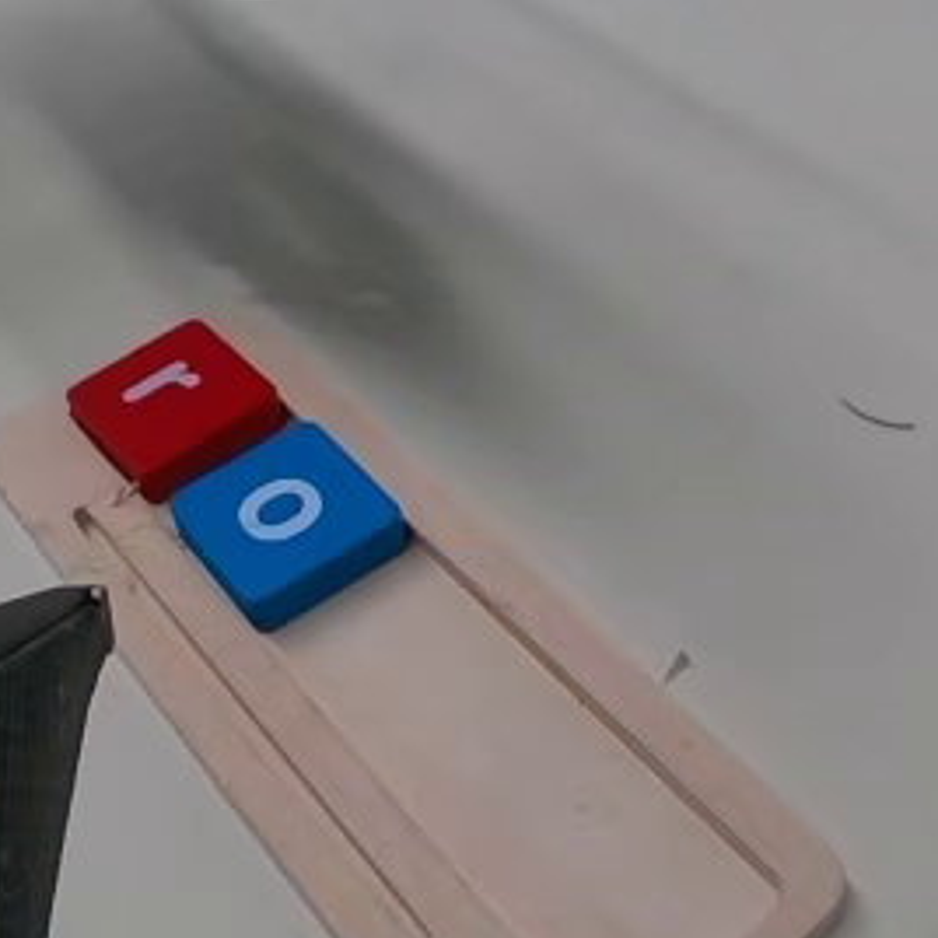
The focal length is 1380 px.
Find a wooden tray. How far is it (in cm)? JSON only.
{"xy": [551, 869], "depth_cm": 19.7}
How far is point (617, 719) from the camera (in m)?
0.211
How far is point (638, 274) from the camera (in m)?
0.284
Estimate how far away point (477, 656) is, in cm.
22.4
